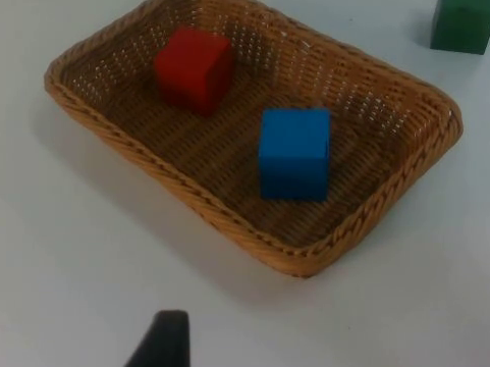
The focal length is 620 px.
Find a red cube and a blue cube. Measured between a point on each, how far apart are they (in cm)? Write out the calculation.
Red cube: pixel (194, 67), depth ~ 51.6 cm
Blue cube: pixel (295, 136), depth ~ 45.6 cm
Gap across the image ~ 9.7 cm
Depth gap = 51.6 - 45.6 = 6.0 cm
Straight-line distance = sqrt(gap across the image**2 + depth gap**2) = sqrt(9.7**2 + 6.0**2) = 11.4 cm
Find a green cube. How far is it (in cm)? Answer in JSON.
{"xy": [468, 5], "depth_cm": 55.8}
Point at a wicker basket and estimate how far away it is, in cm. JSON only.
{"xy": [395, 122], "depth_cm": 49.9}
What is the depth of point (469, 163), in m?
0.509
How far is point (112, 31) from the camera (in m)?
0.549
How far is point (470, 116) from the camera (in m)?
0.542
